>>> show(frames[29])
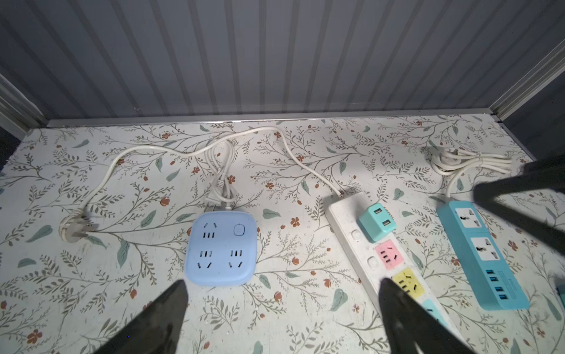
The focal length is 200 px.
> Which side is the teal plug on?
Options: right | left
right
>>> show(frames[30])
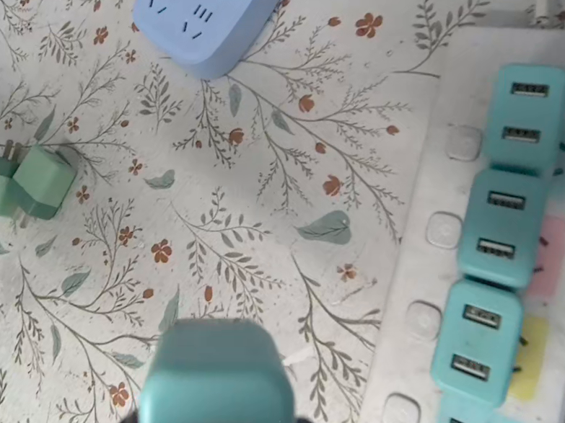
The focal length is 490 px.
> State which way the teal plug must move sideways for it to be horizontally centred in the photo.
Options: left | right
right
